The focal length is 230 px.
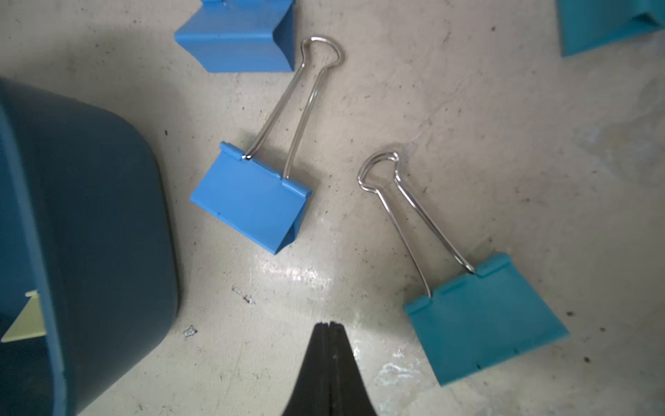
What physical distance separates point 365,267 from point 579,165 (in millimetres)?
101

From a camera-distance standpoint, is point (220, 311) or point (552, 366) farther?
point (220, 311)

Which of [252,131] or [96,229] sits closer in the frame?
[96,229]

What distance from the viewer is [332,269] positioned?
127mm

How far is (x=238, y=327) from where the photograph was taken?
0.477ft

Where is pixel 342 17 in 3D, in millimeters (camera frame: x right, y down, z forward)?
(7, -86, 114)

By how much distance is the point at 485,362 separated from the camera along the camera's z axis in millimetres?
92

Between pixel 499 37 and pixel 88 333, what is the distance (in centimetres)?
20.6

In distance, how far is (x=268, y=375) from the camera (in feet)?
0.471

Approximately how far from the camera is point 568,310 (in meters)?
0.104

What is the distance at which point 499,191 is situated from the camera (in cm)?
10.6

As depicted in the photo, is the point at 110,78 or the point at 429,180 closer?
the point at 429,180

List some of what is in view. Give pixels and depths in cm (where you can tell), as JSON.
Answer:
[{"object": "blue wire-handled binder clip", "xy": [252, 198]}, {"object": "teal clip", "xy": [486, 324], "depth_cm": 9.7}]

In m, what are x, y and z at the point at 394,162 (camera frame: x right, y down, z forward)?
(0.033, -0.020, 0.115)

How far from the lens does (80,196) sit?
9.5 cm

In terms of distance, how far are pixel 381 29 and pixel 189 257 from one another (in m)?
0.161

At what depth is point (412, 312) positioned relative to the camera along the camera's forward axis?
0.113m

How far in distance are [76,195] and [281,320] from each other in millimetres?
109
